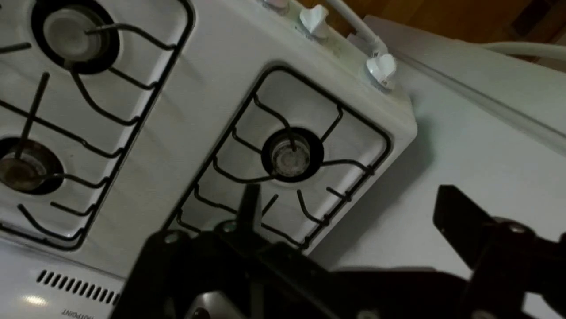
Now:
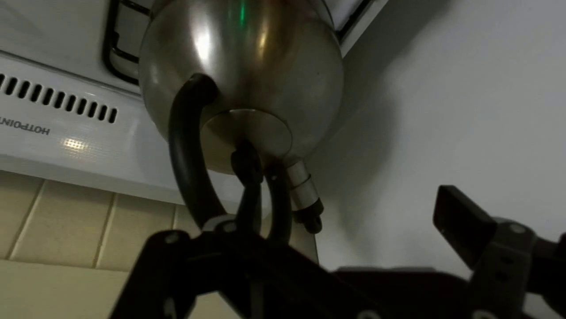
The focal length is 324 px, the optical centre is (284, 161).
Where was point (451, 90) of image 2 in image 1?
hidden
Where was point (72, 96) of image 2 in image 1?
[111, 293]
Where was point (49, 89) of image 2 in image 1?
[99, 289]
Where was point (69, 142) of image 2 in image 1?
out of view
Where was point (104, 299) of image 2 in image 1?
out of view
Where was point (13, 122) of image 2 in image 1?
[72, 312]
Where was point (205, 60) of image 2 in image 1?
[205, 300]
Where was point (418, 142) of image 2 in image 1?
out of view
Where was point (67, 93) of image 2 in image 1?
[109, 291]
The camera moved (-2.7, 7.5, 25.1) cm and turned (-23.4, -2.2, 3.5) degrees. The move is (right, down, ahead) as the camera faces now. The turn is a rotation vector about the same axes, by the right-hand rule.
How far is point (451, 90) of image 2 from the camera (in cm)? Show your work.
Same point in image 1: hidden, so can't triangulate
Depth ~ 35.7 cm
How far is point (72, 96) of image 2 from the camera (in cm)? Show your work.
Same point in image 1: (111, 293)
Lens distortion: small
Without the rotation = (111, 293) rotated by (23.4, 2.2, -3.5) degrees = (143, 162)
Parallax in x = 143 - 72 = 71 px
Pixels from centre = 143 - 284 = -141 px
Depth = (focal length * move right - pixels from centre * move ahead) / parallax = (324 * (-2.7) - (-141) * 25.1) / 71 = (-874.8 - (-3539.1)) / 71 = 2664.3 / 71 = 37.5 cm
